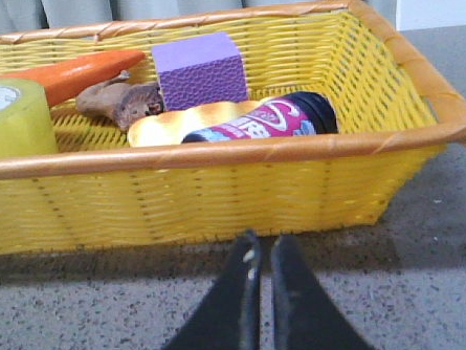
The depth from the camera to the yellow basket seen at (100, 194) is 22.0 centimeters.
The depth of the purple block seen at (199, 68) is 34.8 centimeters.
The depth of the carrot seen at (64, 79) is 42.4 centimeters.
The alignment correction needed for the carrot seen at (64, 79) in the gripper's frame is 15.6 centimeters to the left and 3.6 centimeters down.
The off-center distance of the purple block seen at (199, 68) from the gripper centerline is 3.7 centimeters to the left.
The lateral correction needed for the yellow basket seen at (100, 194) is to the left.
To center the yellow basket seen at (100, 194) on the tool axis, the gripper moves 6.7 centimeters to the left and 3.1 centimeters down.
